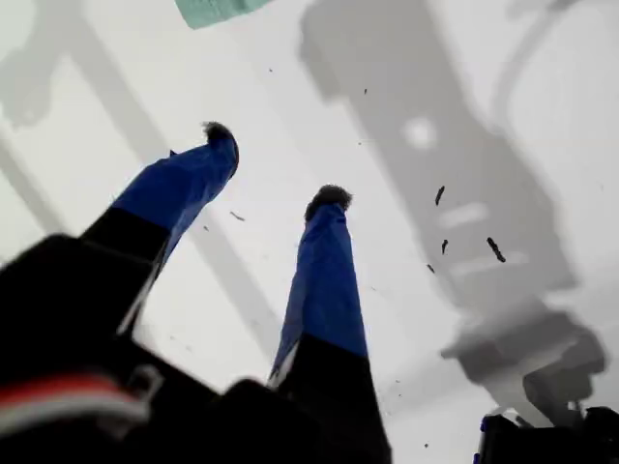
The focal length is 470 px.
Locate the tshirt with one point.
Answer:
[208,11]

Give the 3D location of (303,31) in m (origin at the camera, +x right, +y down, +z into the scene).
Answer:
(-0.002, -0.097, 0.231)

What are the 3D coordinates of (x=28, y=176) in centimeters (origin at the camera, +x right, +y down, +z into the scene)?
(-22.1, -4.4, 38.1)

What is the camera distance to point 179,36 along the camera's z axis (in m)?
0.261

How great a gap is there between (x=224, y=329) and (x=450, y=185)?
216mm

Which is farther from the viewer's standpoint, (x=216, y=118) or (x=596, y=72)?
(x=216, y=118)

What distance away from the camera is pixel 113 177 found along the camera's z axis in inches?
13.36

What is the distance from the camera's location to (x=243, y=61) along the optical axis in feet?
0.827

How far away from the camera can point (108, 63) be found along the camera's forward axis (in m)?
0.291

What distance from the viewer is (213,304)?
36.3cm

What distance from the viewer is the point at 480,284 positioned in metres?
0.257

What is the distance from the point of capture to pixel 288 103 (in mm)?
253

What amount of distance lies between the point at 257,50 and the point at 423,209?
0.390 feet

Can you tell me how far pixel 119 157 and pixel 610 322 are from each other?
309 mm

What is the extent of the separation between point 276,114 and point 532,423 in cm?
24.0

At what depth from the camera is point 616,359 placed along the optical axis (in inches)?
9.69

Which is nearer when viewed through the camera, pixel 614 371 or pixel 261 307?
pixel 614 371

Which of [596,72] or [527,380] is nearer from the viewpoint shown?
[596,72]
